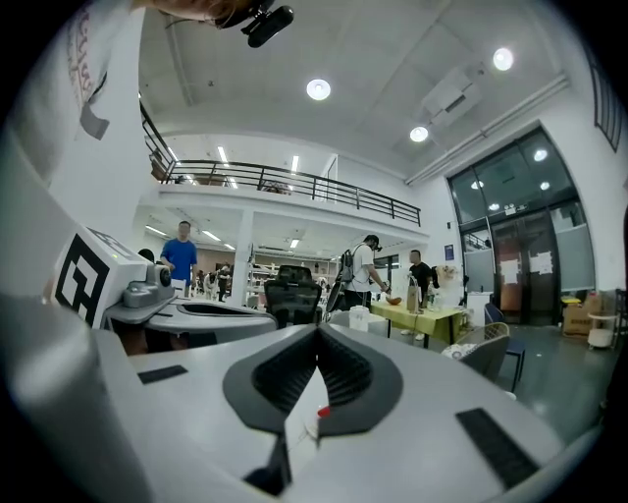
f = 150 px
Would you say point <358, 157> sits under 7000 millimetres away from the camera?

yes

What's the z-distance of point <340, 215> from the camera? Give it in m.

3.735 metres

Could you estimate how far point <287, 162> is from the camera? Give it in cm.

541.7 centimetres

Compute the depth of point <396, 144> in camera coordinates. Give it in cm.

390.3 centimetres

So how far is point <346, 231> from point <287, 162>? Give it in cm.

387.7 centimetres

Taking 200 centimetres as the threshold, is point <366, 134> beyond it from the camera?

yes

